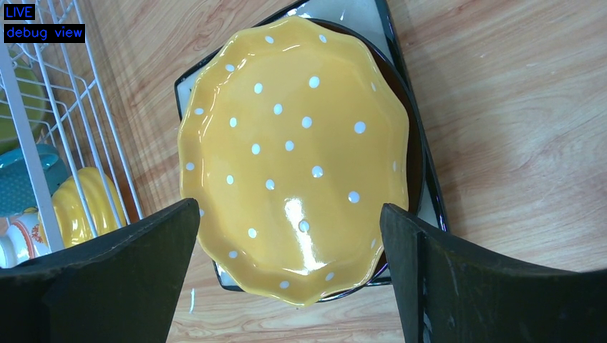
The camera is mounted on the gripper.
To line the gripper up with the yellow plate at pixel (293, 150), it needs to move 0.1 centimetres to the right.
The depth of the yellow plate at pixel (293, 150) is 21.8 centimetres.
